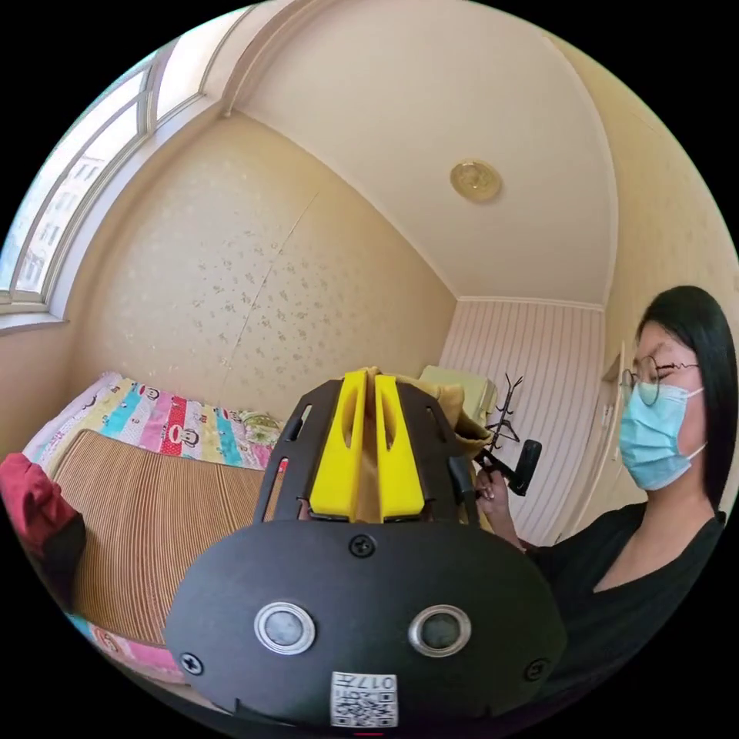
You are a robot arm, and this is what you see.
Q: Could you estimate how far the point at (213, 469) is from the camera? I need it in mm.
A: 767 mm
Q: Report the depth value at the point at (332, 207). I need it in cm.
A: 155.0 cm
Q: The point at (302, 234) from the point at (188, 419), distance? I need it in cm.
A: 157.9 cm
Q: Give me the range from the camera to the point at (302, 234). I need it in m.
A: 1.485 m
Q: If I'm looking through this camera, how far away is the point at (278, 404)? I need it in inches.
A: 68.3 in
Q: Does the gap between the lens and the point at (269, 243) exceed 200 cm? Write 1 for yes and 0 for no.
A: 0
